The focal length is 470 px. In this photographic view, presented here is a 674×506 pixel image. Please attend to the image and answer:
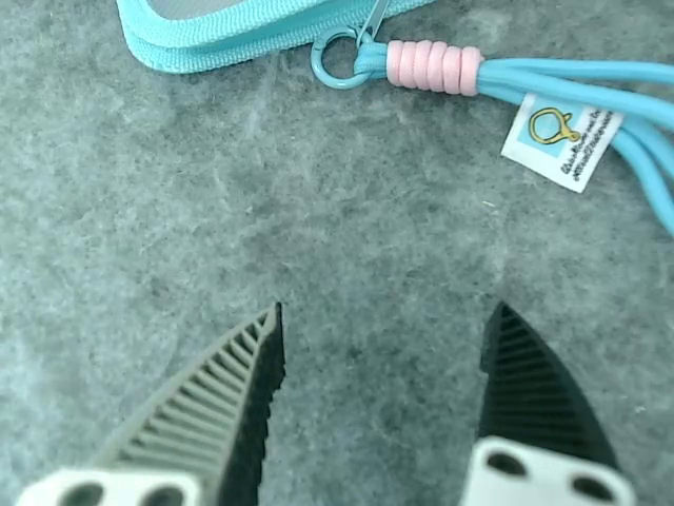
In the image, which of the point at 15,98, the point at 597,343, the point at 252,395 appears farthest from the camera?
the point at 15,98

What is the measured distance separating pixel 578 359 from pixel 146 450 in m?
0.113

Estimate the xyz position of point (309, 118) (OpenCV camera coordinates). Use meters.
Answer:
(-0.009, -0.045, 0.156)

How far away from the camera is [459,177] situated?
148mm

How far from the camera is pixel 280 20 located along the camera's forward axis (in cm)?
14.8

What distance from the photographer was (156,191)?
6.08 inches

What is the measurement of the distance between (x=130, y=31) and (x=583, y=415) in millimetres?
171

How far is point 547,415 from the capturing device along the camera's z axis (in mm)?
91

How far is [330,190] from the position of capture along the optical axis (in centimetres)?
15.0

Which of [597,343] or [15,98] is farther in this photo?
[15,98]

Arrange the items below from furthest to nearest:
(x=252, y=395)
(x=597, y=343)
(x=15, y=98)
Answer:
(x=15, y=98), (x=597, y=343), (x=252, y=395)

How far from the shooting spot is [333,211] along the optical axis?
0.149m

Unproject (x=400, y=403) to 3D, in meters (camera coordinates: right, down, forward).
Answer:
(0.018, 0.042, 0.137)

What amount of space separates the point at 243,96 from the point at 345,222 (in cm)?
5.6

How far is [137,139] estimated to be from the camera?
15.9cm

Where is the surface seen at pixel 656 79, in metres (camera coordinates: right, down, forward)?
(0.090, -0.049, 0.133)

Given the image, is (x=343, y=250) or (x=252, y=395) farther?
(x=343, y=250)

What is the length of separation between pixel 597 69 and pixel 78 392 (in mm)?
179

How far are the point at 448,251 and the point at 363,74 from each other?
0.063 meters

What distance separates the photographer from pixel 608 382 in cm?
13.3

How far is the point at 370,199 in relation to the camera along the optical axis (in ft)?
0.488

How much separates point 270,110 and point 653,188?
0.118 meters

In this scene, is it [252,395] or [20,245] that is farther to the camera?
[20,245]
